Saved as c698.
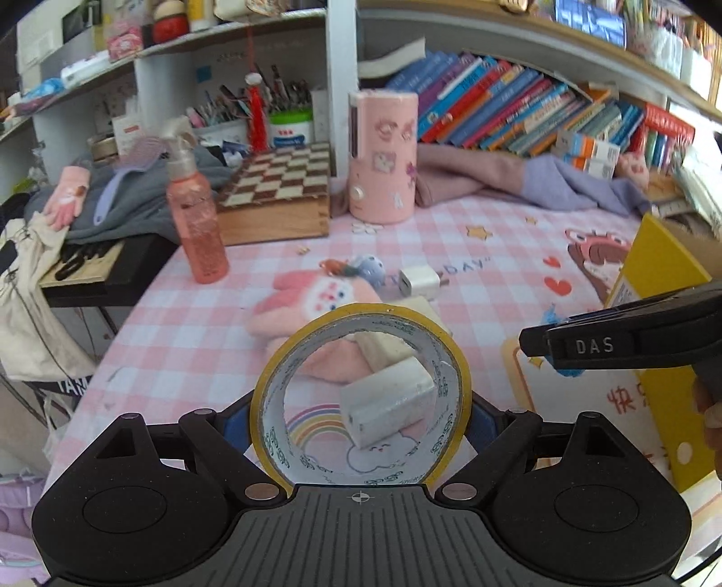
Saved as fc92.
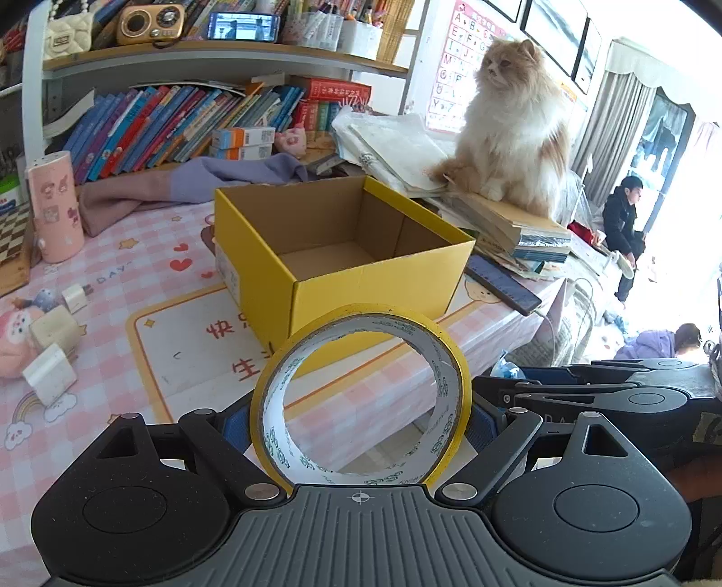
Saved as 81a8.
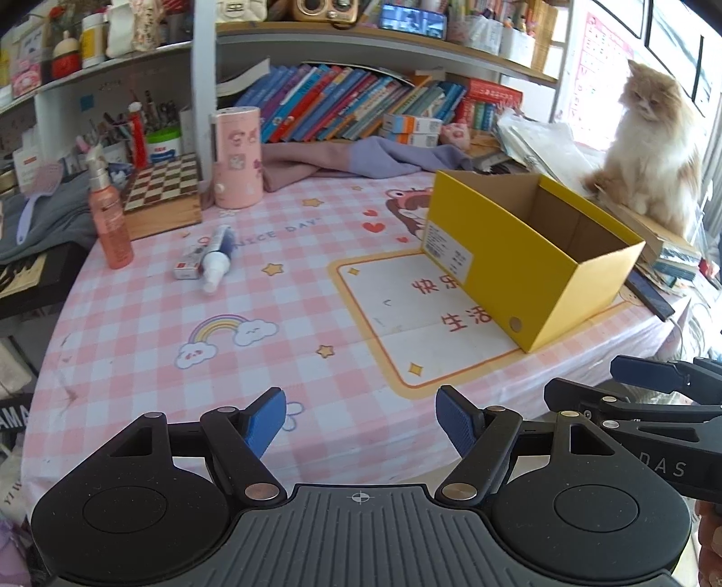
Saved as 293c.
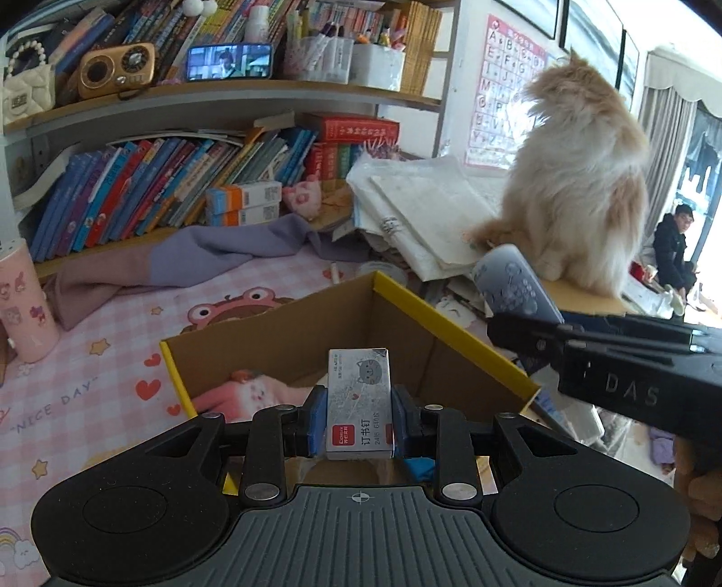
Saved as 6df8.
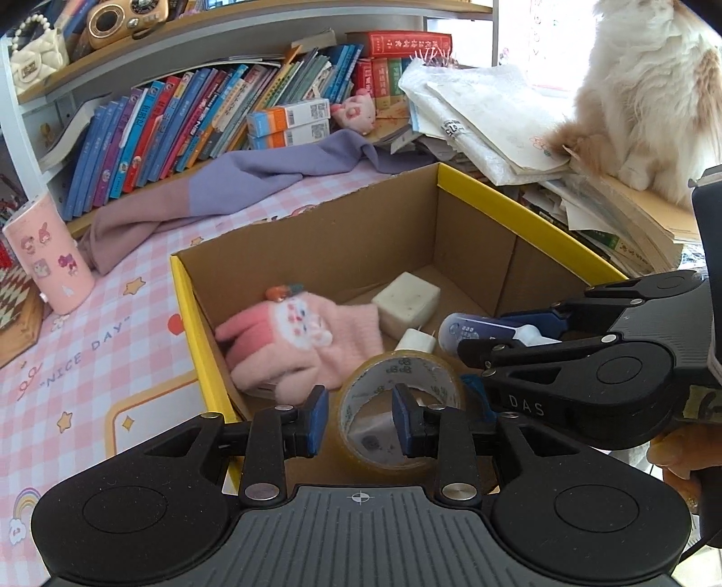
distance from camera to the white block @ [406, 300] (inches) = 11.0
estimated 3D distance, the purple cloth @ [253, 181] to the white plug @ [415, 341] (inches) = 15.1
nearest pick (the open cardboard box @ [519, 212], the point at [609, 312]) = point at [609, 312]
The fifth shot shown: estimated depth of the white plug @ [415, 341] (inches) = 10.0
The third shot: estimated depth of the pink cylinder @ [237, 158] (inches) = 17.8
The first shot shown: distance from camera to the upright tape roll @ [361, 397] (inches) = 7.0
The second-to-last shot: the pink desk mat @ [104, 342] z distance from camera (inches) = 14.5
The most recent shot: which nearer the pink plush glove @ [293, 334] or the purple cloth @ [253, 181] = pink plush glove
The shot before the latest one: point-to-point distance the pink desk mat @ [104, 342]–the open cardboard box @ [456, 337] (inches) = 17.8
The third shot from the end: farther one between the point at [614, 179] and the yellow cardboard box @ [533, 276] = point at [614, 179]
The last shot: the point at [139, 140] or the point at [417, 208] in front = point at [417, 208]
